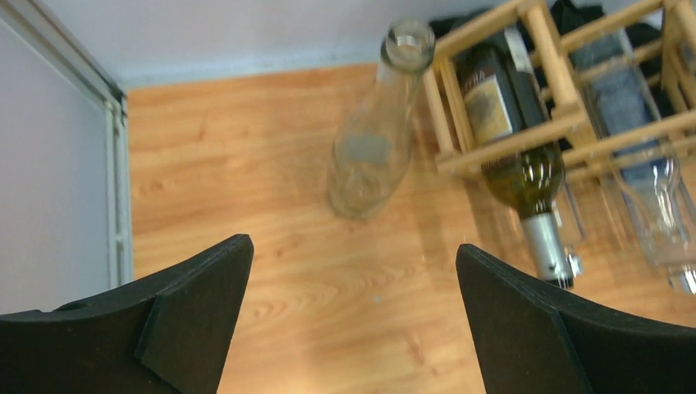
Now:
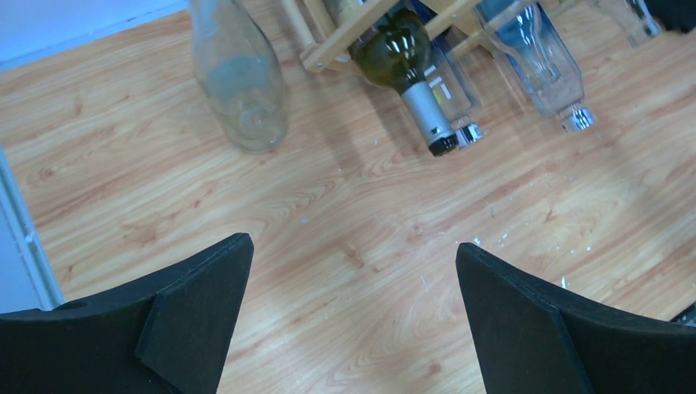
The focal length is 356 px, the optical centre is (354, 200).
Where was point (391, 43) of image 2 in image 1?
[528, 169]
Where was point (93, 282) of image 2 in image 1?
hidden
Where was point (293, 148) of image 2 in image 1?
[383, 223]
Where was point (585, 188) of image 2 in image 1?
hidden
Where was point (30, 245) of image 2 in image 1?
[118, 243]
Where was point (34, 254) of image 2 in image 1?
[119, 253]
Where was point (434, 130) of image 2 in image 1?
[553, 267]
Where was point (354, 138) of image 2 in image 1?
[445, 230]
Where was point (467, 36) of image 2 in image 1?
[587, 165]
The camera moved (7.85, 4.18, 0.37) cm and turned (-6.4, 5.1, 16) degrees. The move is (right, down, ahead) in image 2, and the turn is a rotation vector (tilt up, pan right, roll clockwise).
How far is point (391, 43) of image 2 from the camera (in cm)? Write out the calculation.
Same point in image 1: (528, 169)
Lens distortion: small
Without the rotation = (528, 169) rotated by (6.4, -5.1, -16) degrees = (474, 89)
Shift in x = 474 − 391 = 83 px
Pixels from centre = 474 − 354 = 120 px
Depth = (focal length × move right − pixels from centre × move ahead) / shift = (356 × 7.85 − 120 × 0.37) / 83 = (2794.6 − 44.4) / 83 = 2750.2 / 83 = 33.1 cm
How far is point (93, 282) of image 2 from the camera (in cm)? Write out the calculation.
Same point in image 1: hidden, so can't triangulate
Depth by eye ≈ 41.4 cm
